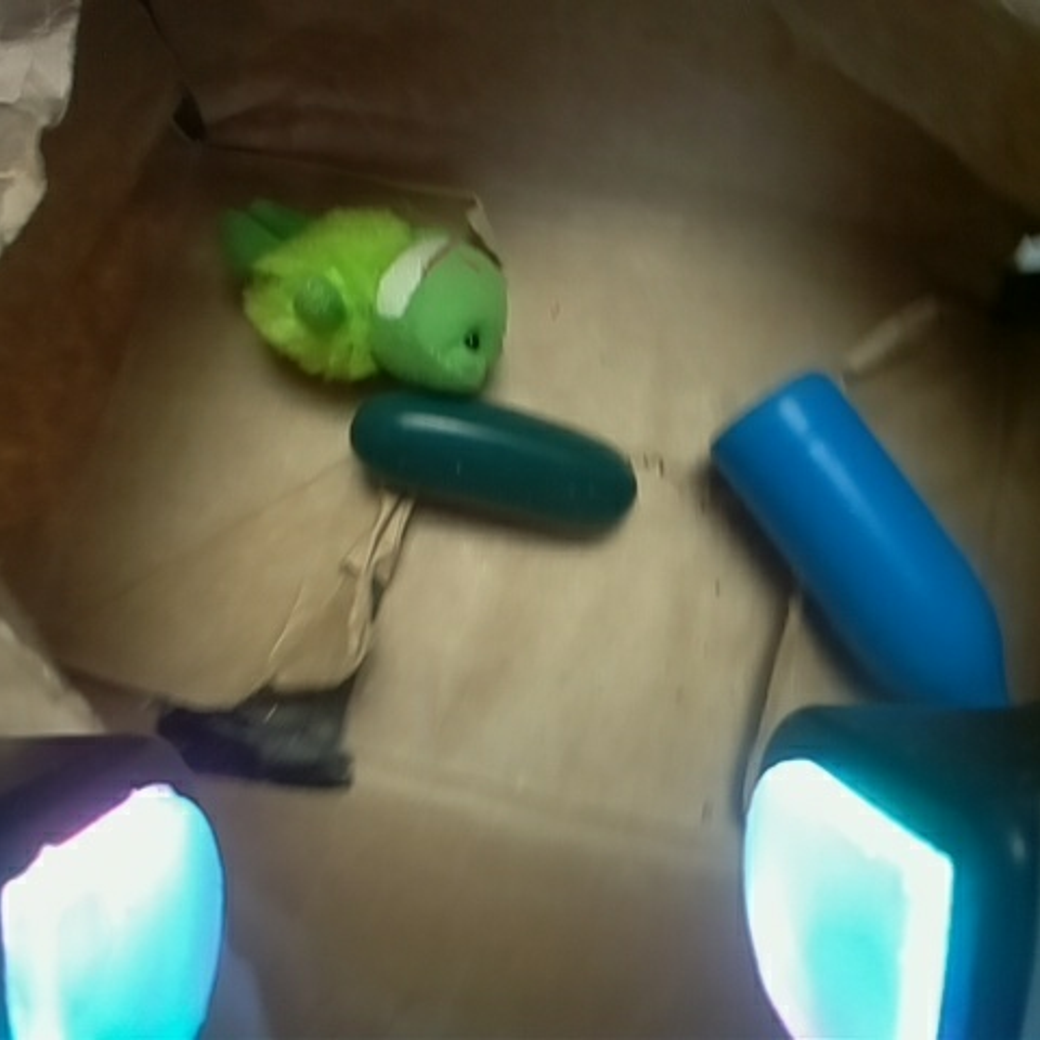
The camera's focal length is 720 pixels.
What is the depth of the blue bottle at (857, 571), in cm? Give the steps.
True size ≈ 3.3 cm
Endpoints: (815, 603), (933, 515)
Size in the image = √((933 − 815)² + (603 − 515)²) = 147 px
Distance from the camera = focal length × true size ÷ size in the image = 720 × 3.3 ÷ 147 = 16.2 cm
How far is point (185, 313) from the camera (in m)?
0.198
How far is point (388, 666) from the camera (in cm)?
18.3
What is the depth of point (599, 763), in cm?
17.9
